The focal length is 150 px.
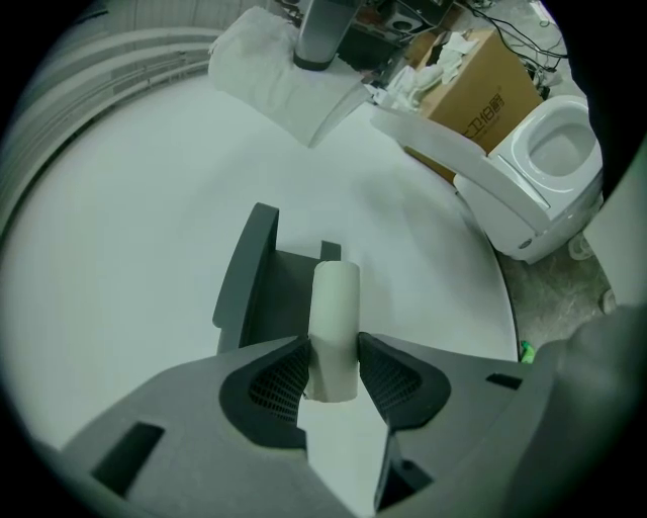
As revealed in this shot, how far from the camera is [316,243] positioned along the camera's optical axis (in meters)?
0.243

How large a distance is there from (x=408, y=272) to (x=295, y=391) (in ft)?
0.916

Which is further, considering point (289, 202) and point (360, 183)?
point (360, 183)

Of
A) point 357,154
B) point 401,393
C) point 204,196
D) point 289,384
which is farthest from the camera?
point 357,154

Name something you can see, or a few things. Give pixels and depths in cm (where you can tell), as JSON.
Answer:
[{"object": "old tube", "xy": [334, 298], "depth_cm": 10.8}, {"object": "holder", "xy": [251, 294]}]

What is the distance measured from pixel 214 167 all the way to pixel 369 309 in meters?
0.394

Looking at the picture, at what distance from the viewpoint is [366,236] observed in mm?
287

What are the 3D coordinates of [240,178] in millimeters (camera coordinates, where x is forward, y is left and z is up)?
(248, 166, 155)

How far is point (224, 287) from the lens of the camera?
0.290ft

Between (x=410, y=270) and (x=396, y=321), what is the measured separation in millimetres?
115

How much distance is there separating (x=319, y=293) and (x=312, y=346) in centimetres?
4.0

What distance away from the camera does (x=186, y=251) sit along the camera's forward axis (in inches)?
6.53

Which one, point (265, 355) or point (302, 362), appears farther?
point (302, 362)

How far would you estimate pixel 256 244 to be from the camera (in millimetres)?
111

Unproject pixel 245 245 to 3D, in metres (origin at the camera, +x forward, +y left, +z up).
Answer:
(0.106, 0.062, 0.011)

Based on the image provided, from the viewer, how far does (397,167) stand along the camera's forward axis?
0.508 metres

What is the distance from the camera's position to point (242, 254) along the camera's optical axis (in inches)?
4.04

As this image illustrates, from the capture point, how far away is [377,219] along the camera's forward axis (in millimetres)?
322
